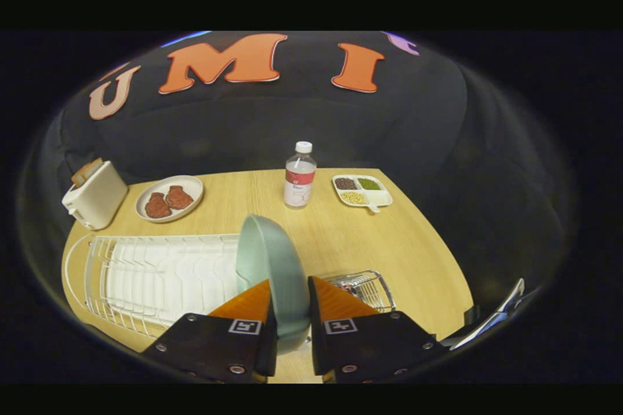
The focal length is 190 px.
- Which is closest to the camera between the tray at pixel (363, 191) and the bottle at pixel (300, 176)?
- The bottle is closer to the camera.
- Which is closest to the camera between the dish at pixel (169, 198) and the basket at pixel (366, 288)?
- The basket is closer to the camera.
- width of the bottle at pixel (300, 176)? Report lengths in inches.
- I'd say 2.4 inches.
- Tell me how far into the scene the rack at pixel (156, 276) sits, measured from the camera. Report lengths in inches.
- About 11.0 inches from the camera.
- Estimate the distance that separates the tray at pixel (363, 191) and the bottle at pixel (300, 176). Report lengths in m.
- About 0.228 meters.
